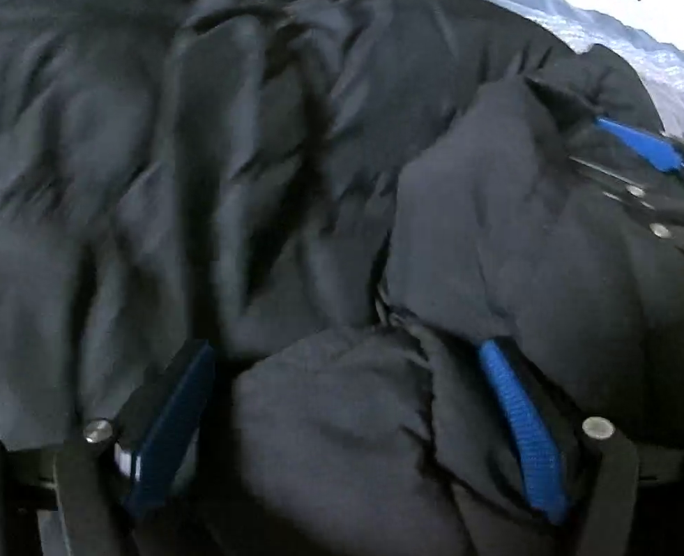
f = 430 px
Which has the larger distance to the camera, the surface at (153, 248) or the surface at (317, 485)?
the surface at (153, 248)
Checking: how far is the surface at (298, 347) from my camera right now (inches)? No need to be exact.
about 5 in
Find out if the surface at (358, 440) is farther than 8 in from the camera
no
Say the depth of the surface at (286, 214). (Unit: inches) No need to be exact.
about 5 in
